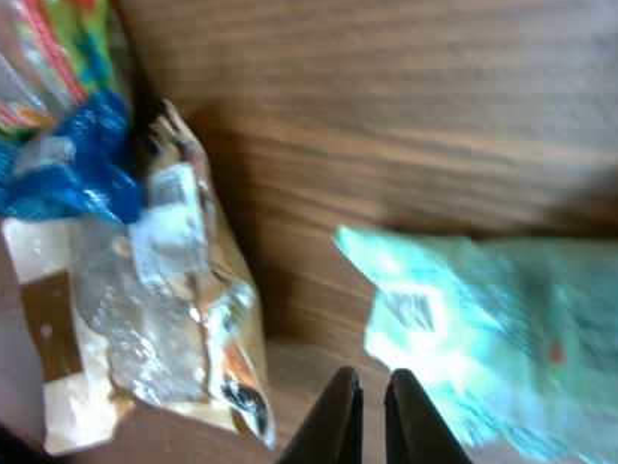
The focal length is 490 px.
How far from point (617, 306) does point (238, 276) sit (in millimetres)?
151

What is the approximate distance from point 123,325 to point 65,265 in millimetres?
83

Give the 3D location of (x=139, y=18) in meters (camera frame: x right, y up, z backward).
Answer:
(-0.080, 0.102, -0.240)

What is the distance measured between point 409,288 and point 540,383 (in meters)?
0.048

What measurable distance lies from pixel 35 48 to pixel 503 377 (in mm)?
247

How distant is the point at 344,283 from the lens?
0.213 meters

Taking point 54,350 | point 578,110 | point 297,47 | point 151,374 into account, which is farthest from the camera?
point 54,350

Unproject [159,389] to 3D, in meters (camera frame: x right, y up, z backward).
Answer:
(-0.072, -0.077, -0.252)

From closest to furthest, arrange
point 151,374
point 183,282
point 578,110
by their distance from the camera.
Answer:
point 578,110 → point 183,282 → point 151,374

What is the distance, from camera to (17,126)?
0.296 metres

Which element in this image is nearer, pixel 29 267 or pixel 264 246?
pixel 264 246

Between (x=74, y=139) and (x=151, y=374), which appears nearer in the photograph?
(x=74, y=139)

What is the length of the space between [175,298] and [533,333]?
15.7cm

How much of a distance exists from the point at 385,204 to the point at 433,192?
21mm

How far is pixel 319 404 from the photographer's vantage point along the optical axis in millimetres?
77

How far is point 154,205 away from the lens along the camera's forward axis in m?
0.227

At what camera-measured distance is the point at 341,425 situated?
0.071 meters

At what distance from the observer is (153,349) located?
247mm

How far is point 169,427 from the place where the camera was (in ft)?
1.156

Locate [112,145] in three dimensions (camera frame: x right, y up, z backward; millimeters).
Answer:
(-86, 39, -227)

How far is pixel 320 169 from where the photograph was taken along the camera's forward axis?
201mm

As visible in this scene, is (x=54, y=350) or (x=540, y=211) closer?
(x=540, y=211)

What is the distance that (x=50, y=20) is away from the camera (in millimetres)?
236
